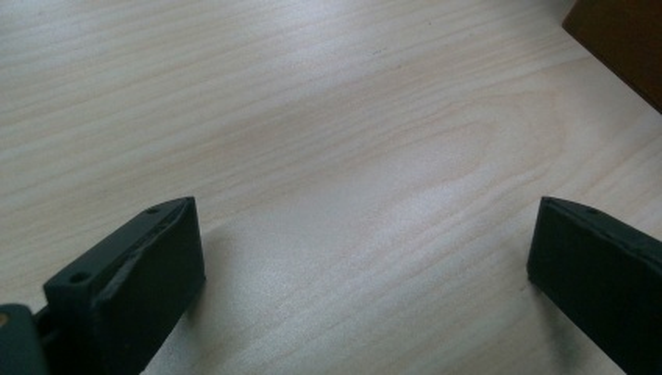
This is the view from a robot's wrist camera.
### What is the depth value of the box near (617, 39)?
About 12.9 cm.

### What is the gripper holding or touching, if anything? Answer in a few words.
Nothing

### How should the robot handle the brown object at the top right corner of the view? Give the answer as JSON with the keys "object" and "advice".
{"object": "brown object at the top right corner", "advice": "Move the camera to see all of it before choosing a grasp, then close the fingers gently."}

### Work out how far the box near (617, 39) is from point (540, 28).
About 2.8 cm.

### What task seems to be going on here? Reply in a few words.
No clear task visible

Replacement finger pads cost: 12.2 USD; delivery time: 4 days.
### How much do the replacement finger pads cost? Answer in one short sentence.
The replacement finger pads cost 12.2 USD.

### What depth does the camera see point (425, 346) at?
About 9.0 cm.

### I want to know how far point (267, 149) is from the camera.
About 11.8 cm.

